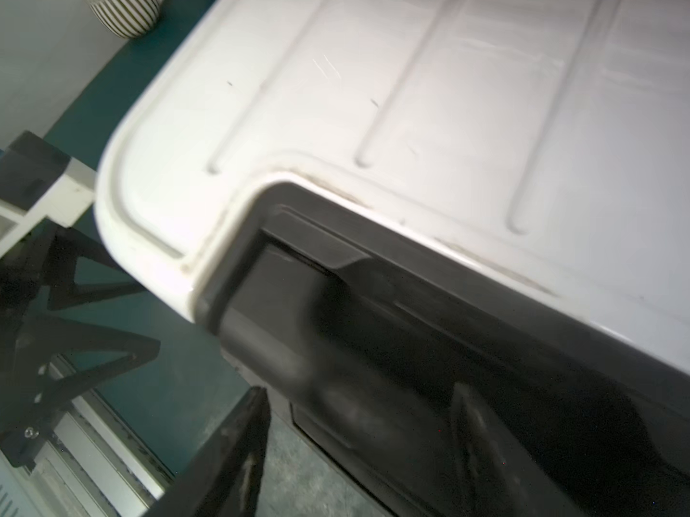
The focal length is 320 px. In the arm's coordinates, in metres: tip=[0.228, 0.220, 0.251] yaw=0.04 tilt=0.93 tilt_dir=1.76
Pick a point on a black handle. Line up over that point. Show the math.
Black handle: pixel (276, 289)
Spot straight below the gripper: (346, 411)
Offset right in the picture: about -0.025 m
Offset up in the picture: about 0.035 m
Picture right, in the arm's axes = (cos(yaw), sin(yaw)) = (cos(0.04), sin(0.04)) = (0.999, 0.040)
Picture up, in the arm's axes = (-sin(yaw), cos(yaw)) = (-0.040, 0.999)
Move = offset right * picture right + offset up * picture up = -0.025 * (0.999, 0.040) + 0.035 * (-0.040, 0.999) = (-0.026, 0.034) m
Target = tip + move = (0.228, 0.220) + (-0.026, 0.034) = (0.202, 0.254) m
Length of the move = sqrt((-0.026)^2 + 0.034^2) = 0.043 m
Lined up already (within 0.02 m)? 0.043 >= 0.02, so no
